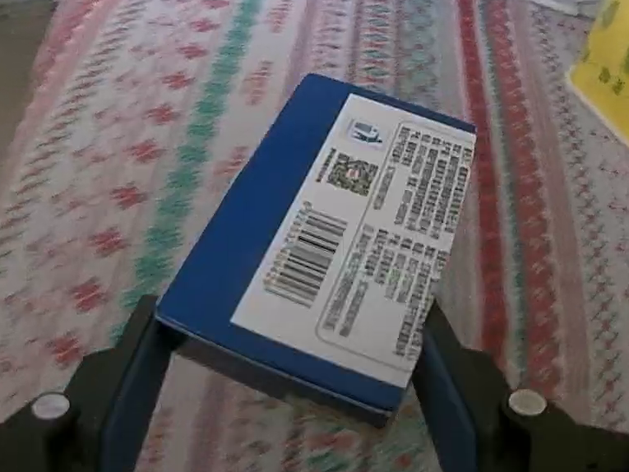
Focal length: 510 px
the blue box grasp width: 2.1 inches
